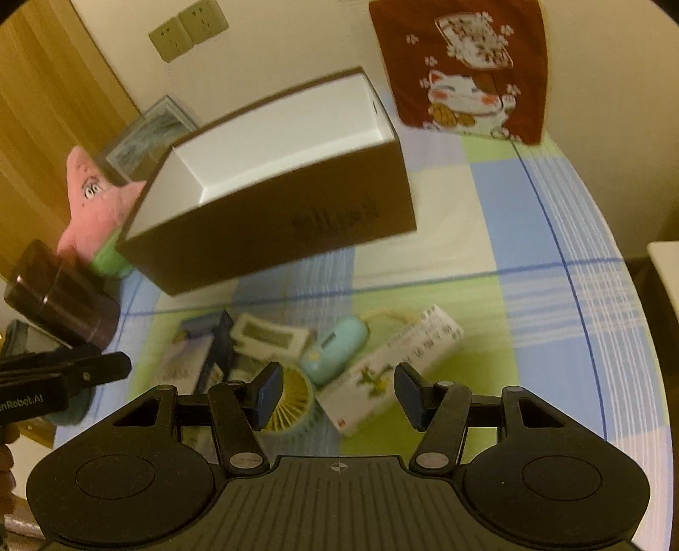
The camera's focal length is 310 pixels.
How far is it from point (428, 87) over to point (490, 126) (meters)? Somewhere around 0.102 meters.
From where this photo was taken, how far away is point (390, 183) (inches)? The depth is 11.0 inches.
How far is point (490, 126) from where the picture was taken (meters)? It's about 0.365 meters away.
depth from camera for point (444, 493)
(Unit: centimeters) Approximately 4.7 centimeters.
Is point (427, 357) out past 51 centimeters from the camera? nope
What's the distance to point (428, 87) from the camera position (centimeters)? Estimated at 36.7 centimeters.
